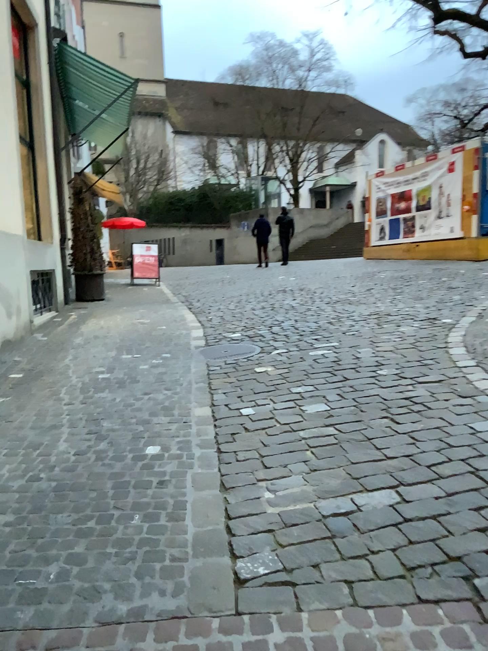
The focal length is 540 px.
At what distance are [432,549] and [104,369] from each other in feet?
11.2

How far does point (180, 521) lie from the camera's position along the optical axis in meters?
2.35

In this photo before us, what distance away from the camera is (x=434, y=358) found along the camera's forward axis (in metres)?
4.73

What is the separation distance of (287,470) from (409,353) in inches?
100

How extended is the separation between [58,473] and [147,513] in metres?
0.70

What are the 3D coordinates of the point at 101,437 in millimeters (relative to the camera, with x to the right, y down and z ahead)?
(-866, 729, 3301)

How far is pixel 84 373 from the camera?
4.70 metres

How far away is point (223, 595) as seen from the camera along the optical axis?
188 centimetres

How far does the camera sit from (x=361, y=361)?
4809 mm

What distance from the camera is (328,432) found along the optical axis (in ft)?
10.7

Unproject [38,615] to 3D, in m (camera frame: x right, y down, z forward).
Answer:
(-0.68, 0.99, 1.80)

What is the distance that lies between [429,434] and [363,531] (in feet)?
3.67

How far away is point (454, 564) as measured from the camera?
6.59ft

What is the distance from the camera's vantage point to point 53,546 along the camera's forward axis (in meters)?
2.18

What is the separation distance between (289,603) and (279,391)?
2.31 meters

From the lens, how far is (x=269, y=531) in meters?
2.25

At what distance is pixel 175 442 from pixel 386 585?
5.23 ft

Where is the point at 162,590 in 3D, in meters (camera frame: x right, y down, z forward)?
(-0.28, 0.96, 1.90)
